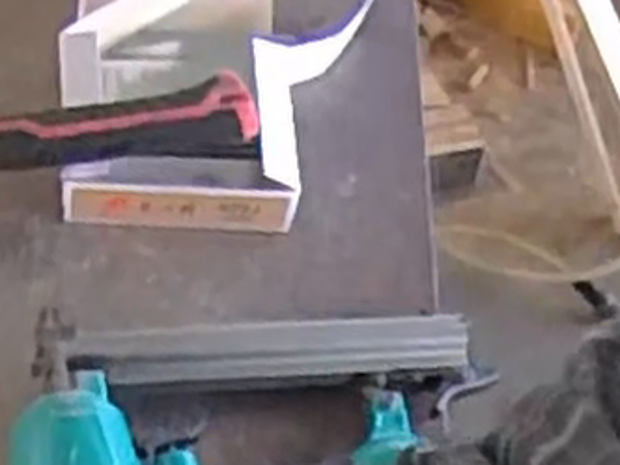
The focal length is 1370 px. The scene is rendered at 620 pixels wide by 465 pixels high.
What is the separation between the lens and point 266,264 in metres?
0.715

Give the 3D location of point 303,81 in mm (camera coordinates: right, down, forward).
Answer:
(-4, -89, 798)

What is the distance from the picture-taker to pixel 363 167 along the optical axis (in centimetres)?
77.9

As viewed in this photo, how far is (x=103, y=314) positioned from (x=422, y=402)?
16.7cm

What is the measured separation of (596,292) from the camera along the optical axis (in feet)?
5.640

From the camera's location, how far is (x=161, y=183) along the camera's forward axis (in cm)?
70.7

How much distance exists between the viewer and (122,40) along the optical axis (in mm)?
795

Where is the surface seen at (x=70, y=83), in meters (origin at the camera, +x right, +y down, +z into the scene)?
(-0.137, -0.085, 0.767)

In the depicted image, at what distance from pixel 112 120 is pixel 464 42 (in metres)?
1.428

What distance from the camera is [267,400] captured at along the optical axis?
0.656m

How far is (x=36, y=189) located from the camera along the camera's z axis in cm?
71.5

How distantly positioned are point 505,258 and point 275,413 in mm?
1083

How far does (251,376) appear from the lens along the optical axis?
0.649m

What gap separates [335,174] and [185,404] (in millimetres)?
184

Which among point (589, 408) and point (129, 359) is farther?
point (129, 359)

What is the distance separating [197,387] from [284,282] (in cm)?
9.5

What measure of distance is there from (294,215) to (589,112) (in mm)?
1218

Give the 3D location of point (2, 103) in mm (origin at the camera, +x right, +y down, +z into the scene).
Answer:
(-179, -75, 784)

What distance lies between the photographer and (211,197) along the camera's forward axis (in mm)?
701
